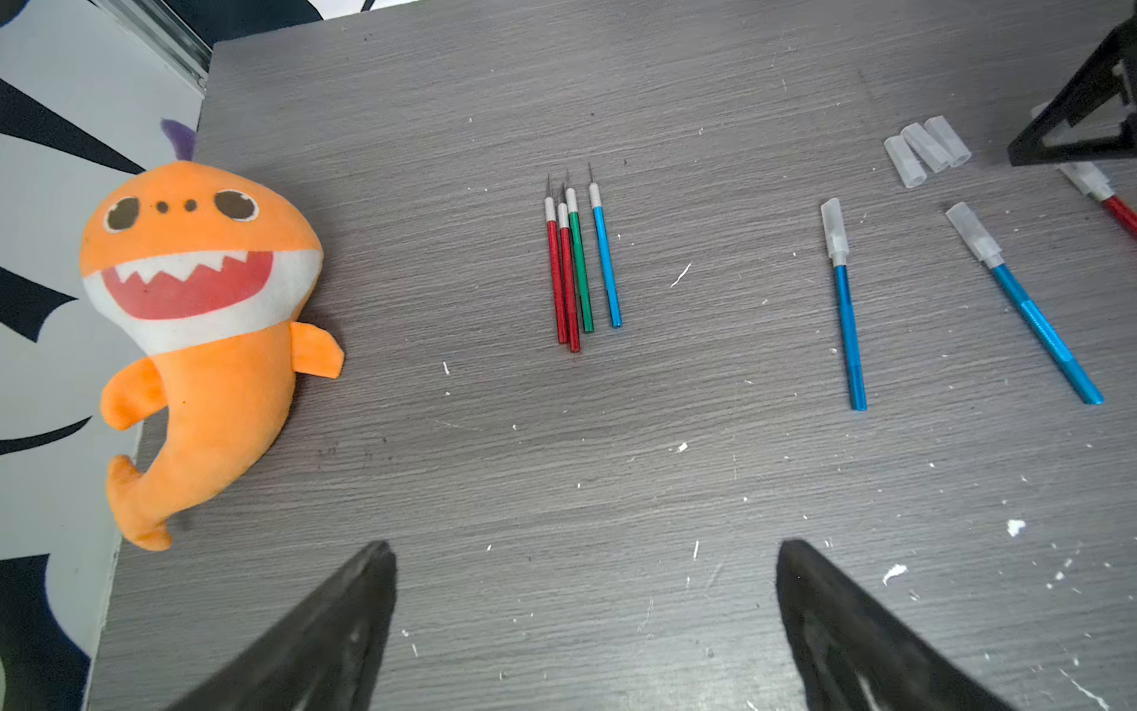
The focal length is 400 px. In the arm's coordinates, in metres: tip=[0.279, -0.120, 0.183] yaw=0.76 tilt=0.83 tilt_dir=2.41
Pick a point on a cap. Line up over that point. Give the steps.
Cap: pixel (985, 247)
Where the gripper would land: (603, 525)
Gap right in the picture: about 0.267 m
Gap up in the picture: about 0.164 m
Picture right, in the arm's axes = (cos(yaw), sin(yaw)) = (cos(0.76), sin(0.76)) = (0.725, 0.689)
Picture up, in the arm's axes = (-sin(yaw), cos(yaw)) = (-0.689, 0.725)
Move = gap right * picture right + gap up * picture up = 0.267 * (0.725, 0.689) + 0.164 * (-0.689, 0.725) = (0.081, 0.303) m
New position = tip + move = (0.279, -0.120) + (0.081, 0.303) = (0.360, 0.183) m
Distance to move = sqrt(0.081^2 + 0.303^2) = 0.314 m
Lined up before the move (within 0.02 m)? 0.314 >= 0.02, so no
